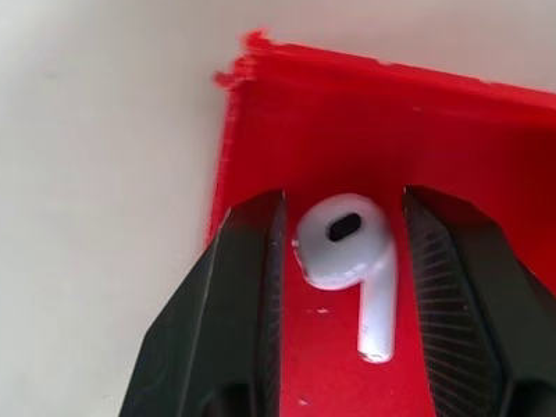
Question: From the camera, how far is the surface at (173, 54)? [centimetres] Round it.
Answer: 10

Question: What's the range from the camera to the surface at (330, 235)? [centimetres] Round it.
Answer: 10

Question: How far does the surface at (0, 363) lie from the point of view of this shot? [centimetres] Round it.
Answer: 12

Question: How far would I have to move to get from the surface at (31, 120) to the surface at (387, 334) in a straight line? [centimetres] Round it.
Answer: 8

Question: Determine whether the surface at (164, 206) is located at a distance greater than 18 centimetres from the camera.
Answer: No.

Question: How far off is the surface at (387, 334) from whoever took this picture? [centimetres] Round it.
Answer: 10

